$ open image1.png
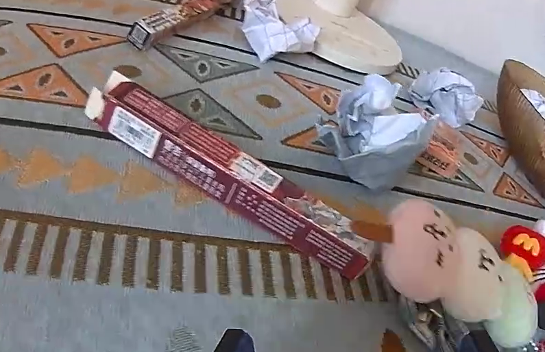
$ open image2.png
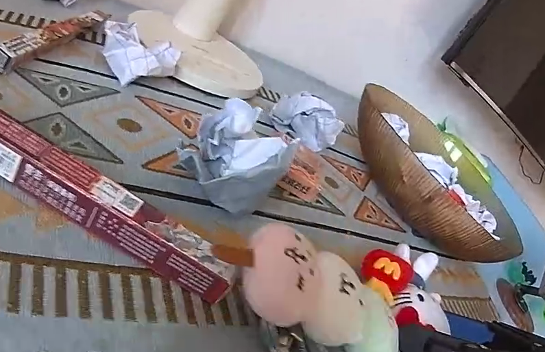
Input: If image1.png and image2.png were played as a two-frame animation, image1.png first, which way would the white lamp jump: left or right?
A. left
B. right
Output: A. left
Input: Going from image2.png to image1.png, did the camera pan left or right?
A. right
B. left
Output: B. left
